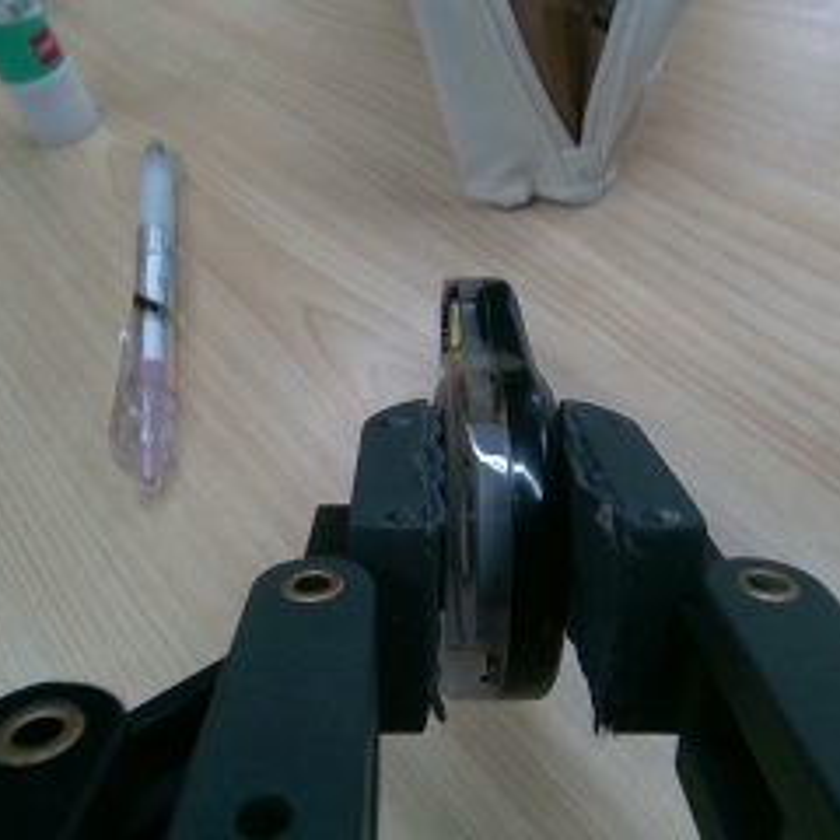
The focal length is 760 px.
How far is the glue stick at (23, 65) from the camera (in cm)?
26.1
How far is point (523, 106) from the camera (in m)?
0.20
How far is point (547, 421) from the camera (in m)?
0.10
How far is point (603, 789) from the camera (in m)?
0.13
